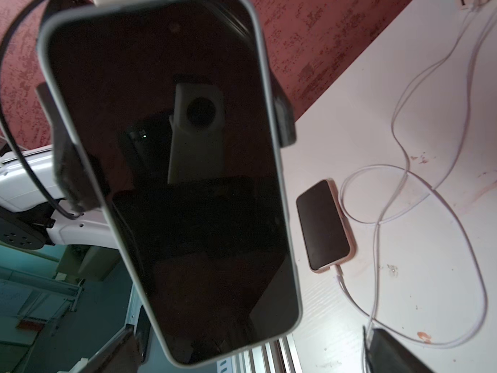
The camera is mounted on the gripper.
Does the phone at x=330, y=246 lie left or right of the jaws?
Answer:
Right.
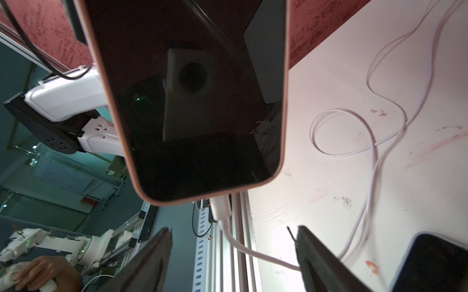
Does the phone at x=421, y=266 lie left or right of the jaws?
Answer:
Right.
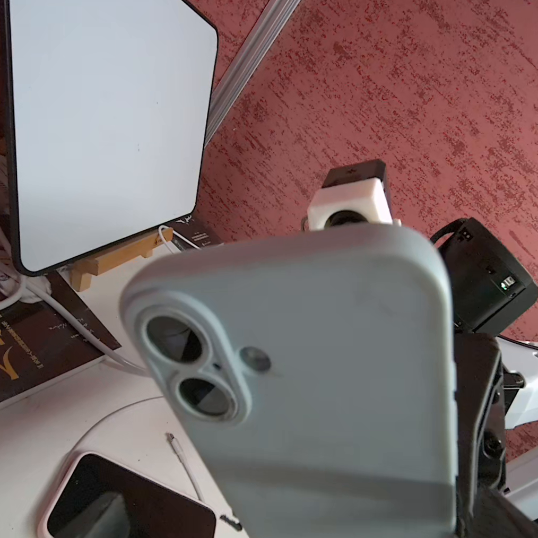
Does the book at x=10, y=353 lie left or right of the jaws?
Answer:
Left.
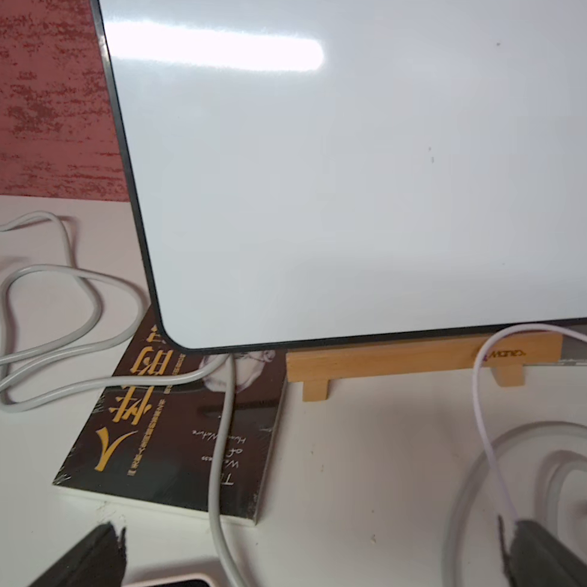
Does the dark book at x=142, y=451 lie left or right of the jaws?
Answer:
Left.
